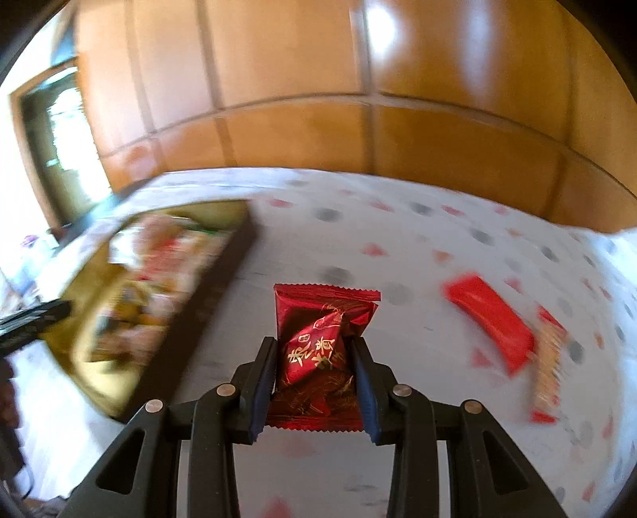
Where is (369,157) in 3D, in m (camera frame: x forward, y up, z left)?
(0.433, 0.237, -0.110)

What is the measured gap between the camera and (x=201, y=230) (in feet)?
1.068

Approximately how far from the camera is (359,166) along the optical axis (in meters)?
0.456

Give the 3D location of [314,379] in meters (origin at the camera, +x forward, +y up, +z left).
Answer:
(0.095, -0.042, 0.000)

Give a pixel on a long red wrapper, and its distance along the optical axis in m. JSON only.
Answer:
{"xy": [489, 319], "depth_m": 0.182}

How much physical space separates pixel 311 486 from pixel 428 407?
116 mm

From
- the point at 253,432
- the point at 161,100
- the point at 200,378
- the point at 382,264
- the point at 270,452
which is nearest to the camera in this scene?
the point at 253,432

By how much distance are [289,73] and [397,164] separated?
0.288m

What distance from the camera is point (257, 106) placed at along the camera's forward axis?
0.441m

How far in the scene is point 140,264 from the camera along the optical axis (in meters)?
0.241

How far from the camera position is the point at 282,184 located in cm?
42.9

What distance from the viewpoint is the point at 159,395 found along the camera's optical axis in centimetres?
14.3

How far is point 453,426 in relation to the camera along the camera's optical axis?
0.198ft

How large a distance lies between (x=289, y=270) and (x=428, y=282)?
15.0 centimetres

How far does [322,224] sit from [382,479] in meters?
0.290

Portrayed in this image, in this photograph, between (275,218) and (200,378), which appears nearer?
(200,378)

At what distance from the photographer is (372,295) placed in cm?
12.1

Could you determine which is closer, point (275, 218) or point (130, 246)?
point (130, 246)
